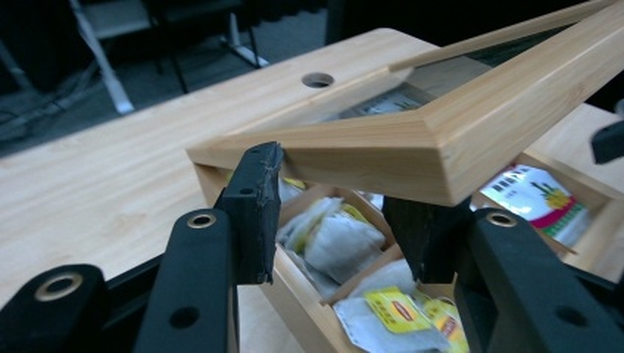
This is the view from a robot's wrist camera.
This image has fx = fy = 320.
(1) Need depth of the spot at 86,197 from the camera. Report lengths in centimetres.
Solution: 32.0
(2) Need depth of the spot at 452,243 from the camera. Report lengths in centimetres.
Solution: 8.2
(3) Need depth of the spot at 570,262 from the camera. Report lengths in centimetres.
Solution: 18.7
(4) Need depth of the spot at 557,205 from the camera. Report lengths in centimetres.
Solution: 23.1
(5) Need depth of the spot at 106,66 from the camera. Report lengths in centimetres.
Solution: 166.5
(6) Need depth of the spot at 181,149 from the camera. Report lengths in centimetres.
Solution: 37.4
